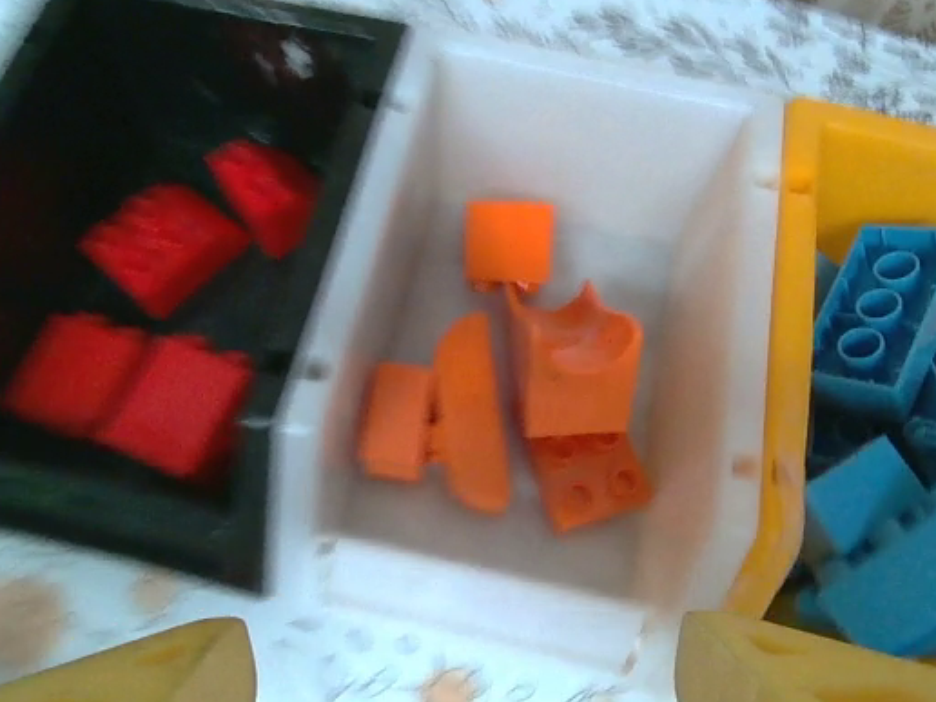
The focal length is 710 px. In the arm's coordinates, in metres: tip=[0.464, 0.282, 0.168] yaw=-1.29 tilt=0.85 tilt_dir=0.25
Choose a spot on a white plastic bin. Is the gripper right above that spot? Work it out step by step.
White plastic bin: at (479, 579)
Where the gripper would land: (450, 673)
Gap right in the image ≈ 0.009 m
Gap up in the image ≈ 0.023 m
Image right, in the arm's axes = (cos(yaw), sin(yaw)) = (cos(-1.29), sin(-1.29)) = (0.277, -0.961)
Image up, in the arm's axes = (-sin(yaw), cos(yaw)) = (0.961, 0.277)
Move = gap right * image right + gap up * image up = 0.009 * (0.277, -0.961) + 0.023 * (0.961, 0.277) = (0.025, -0.002) m
Target = tip + move = (0.464, 0.282) + (0.025, -0.002) = (0.489, 0.280) m
Length of the move = sqrt(0.025^2 + (-0.002)^2) = 0.025 m
Lined up (within 0.02 m)? 0.025 >= 0.02, so no
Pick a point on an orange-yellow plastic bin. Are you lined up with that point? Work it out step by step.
Orange-yellow plastic bin: at (906, 151)
Where the gripper would land: (450, 673)
Gap right in the image ≈ 0.143 m
Gap up in the image ≈ 0.146 m
Image right, in the arm's axes = (cos(yaw), sin(yaw)) = (cos(-1.29), sin(-1.29)) = (0.277, -0.961)
Image up, in the arm's axes = (-sin(yaw), cos(yaw)) = (0.961, 0.277)
Move = gap right * image right + gap up * image up = 0.143 * (0.277, -0.961) + 0.146 * (0.961, 0.277) = (0.180, -0.097) m
Target = tip + move = (0.464, 0.282) + (0.180, -0.097) = (0.644, 0.185) m
Length of the move = sqrt(0.180^2 + (-0.097)^2) = 0.204 m
Lined up (within 0.02 m)? 0.204 >= 0.02, so no
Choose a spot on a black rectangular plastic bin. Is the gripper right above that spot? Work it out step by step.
Black rectangular plastic bin: at (73, 490)
Where the gripper would land: (450, 673)
Gap right in the image ≈ -0.108 m
Gap up in the image ≈ 0.049 m
Image right, in the arm's axes = (cos(yaw), sin(yaw)) = (cos(-1.29), sin(-1.29)) = (0.277, -0.961)
Image up, in the arm's axes = (-sin(yaw), cos(yaw)) = (0.961, 0.277)
Move = gap right * image right + gap up * image up = -0.108 * (0.277, -0.961) + 0.049 * (0.961, 0.277) = (0.017, 0.117) m
Target = tip + move = (0.464, 0.282) + (0.017, 0.117) = (0.481, 0.399) m
Length of the move = sqrt(0.017^2 + 0.117^2) = 0.118 m
Lined up (within 0.02 m)? 0.118 >= 0.02, so no
